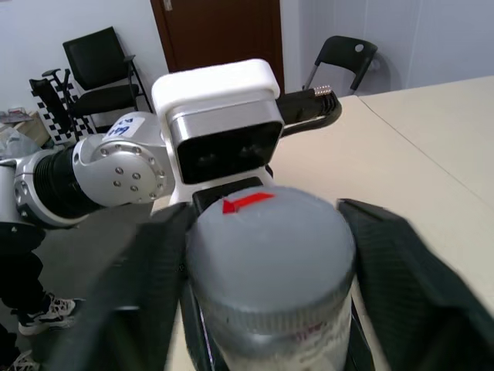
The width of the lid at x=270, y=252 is 4.4cm.
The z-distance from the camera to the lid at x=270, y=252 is 7.7cm.
